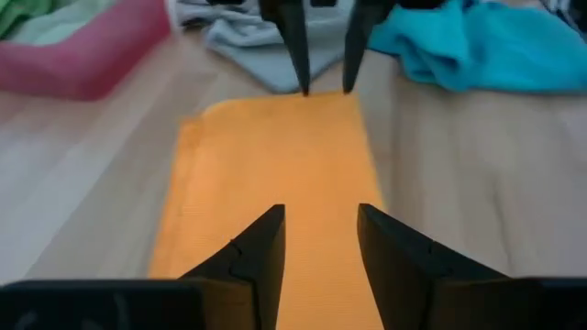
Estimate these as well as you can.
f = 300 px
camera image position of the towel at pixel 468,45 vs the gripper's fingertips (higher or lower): higher
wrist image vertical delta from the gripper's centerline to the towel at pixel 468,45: 0.069 m up
